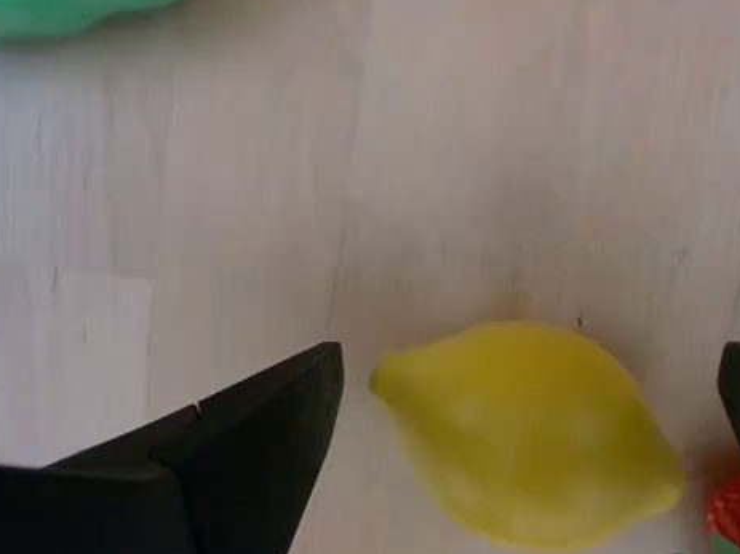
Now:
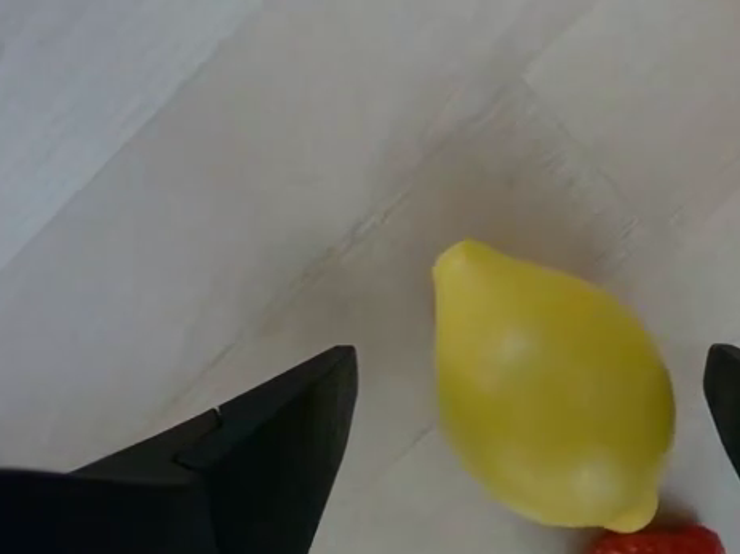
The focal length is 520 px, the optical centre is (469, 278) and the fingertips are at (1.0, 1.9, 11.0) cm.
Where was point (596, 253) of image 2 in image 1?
[509, 277]
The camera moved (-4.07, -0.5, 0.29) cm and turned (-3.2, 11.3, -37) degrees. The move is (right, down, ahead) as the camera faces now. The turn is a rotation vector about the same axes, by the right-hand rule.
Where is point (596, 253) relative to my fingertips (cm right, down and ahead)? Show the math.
In image 1: (509, 277)
Lens distortion: small
Corrected for the turn = (509, 277) rotated by (3.2, -11.3, 37) degrees = (415, 242)
Parallax in x = 415 − 596 = -181 px
Pixels from centre = 415 − 469 = -54 px
Depth = (focal length × move right − pixels from centre × move ahead) / parallax = (520 × (-4.07) − (-54) × 0.29) / (-181) = (-2116.4 − (-15.66)) / (-181) = -2100.74 / (-181) = 11.6 cm
Right of the camera = (x − centre x) × depth / focal length = (596 − 469) × 11.6 / 520 = 2.8 cm
Down from the camera = (y − centre y) × depth / focal length = (253 − 278) × 11.6 / 520 = -0.6 cm
Offset = (right, down, depth) − fingertips = (2.8, -0.6, 11.6) − (1.0, 1.9, 11.0) = (1.8, -2.5, 0.6) cm
Between the fingers? no
